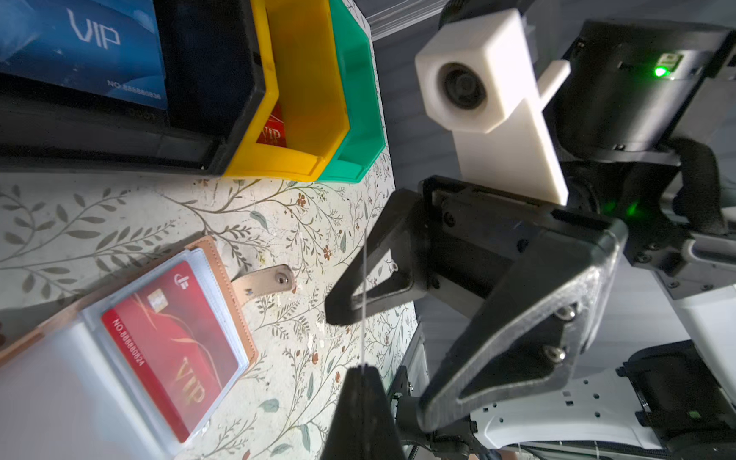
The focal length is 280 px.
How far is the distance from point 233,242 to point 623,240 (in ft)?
0.78

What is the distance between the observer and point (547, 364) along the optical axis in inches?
4.59

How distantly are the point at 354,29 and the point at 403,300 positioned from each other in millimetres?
322

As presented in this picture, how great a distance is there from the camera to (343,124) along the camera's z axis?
0.27 m

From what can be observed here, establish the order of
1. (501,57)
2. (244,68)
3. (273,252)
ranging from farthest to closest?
1. (273,252)
2. (244,68)
3. (501,57)

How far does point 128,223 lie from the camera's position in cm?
16.1

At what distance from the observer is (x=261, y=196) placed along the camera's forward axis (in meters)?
0.26

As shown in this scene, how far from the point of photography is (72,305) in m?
0.13

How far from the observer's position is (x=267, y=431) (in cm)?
24.0

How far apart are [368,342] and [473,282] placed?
1.071ft

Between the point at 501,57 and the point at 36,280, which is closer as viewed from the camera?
the point at 501,57

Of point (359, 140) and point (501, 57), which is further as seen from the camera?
point (359, 140)

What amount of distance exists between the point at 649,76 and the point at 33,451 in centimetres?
30.9

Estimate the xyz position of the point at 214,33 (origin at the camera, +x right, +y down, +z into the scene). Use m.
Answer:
(-0.094, -0.113, 0.168)

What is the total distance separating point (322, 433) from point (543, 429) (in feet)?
0.86

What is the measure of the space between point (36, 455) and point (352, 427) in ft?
0.50

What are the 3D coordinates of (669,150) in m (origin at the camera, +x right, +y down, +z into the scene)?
(0.159, -0.040, 0.154)

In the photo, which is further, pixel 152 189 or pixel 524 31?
pixel 152 189

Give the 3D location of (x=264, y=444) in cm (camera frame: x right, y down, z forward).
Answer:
(-8.5, 16.4, 23.5)

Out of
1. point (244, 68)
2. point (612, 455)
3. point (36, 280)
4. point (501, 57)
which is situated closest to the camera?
point (501, 57)

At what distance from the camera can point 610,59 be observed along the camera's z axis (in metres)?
0.14

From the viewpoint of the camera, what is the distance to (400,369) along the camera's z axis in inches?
21.81

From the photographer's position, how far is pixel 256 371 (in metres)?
0.24
